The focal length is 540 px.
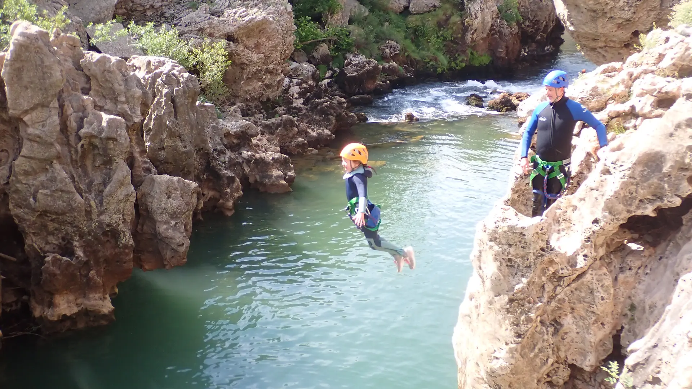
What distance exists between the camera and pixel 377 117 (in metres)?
29.4

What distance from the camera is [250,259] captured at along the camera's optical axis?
1448 centimetres

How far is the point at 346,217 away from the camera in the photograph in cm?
1662

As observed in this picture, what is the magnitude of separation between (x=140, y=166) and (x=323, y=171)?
9.34m

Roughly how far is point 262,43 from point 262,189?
8067mm

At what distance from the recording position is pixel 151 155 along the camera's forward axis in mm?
14094

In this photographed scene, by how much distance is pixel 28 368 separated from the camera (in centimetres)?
1034

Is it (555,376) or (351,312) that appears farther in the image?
(351,312)

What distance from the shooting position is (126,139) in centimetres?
1086

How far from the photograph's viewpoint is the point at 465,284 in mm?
12508

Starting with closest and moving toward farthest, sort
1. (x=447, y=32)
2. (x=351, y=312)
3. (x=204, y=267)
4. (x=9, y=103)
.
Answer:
(x=9, y=103) → (x=351, y=312) → (x=204, y=267) → (x=447, y=32)

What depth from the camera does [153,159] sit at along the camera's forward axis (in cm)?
1420

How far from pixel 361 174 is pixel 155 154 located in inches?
299

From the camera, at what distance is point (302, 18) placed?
32906mm

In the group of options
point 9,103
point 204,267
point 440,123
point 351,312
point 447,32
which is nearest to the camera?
point 9,103

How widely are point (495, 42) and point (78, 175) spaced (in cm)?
3574

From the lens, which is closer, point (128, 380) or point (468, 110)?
point (128, 380)

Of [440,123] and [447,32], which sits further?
[447,32]

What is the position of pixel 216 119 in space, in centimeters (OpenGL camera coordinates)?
(-446, 259, -1839)

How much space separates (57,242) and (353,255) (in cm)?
692

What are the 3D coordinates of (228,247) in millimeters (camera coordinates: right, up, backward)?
(-3340, -1509, -15203)

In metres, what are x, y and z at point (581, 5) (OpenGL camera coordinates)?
(9.12, 7.32, -20.75)

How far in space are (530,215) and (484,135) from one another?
57.2 ft
